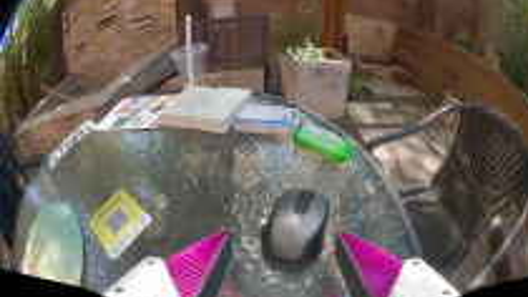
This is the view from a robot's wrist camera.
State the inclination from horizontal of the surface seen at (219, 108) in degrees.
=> 1
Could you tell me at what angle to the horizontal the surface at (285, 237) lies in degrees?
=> 28
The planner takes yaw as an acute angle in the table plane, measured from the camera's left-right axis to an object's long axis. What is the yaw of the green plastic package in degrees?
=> 36
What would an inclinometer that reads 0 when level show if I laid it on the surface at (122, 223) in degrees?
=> 1
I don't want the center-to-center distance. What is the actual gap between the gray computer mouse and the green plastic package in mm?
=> 91
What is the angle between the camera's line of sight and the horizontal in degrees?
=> 39
